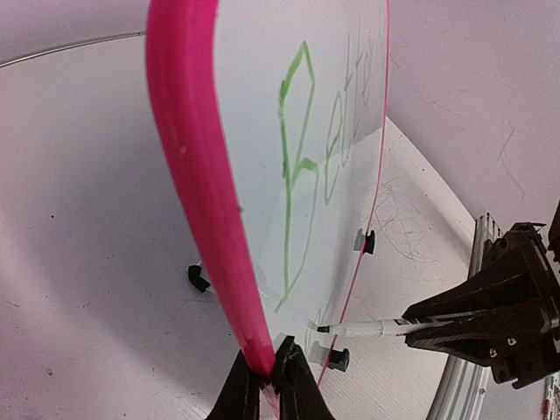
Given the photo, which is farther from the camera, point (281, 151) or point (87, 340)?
point (87, 340)

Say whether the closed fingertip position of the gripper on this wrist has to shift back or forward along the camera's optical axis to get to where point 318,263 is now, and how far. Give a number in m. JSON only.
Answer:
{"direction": "forward", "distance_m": 0.033}

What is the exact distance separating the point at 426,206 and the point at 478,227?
228 mm

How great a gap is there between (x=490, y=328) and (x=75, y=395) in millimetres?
278

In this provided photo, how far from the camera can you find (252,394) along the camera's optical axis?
67mm

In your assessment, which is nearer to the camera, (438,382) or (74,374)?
(74,374)

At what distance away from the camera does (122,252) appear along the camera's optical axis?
238 millimetres

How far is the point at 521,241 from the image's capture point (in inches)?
5.60

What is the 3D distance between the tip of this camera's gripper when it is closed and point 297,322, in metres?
0.020

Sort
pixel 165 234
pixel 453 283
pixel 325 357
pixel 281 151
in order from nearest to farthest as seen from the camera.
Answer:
pixel 281 151 → pixel 325 357 → pixel 165 234 → pixel 453 283

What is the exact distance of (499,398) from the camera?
0.337 m

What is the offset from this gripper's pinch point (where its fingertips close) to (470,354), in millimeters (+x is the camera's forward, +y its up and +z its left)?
(49, -43, -124)

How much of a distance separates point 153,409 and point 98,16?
53.9 centimetres

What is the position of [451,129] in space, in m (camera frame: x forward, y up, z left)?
(0.608, 0.178, -0.428)

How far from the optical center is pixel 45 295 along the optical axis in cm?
18.4

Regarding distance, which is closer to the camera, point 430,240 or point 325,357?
point 325,357

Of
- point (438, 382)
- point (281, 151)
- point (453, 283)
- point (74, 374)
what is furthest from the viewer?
point (453, 283)

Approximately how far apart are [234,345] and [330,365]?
93 mm

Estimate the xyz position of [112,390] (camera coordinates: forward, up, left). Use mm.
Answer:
(174, -142, 122)

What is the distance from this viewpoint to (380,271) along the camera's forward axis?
37.2 centimetres

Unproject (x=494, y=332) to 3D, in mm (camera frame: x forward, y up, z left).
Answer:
(120, -69, -120)

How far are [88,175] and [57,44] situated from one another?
0.969 ft

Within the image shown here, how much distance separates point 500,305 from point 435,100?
2.017ft

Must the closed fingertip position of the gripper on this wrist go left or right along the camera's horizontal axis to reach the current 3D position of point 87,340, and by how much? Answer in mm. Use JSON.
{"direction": "left", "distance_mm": 145}

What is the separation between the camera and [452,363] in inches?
13.26

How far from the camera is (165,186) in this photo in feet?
0.966

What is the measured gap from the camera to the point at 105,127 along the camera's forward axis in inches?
11.62
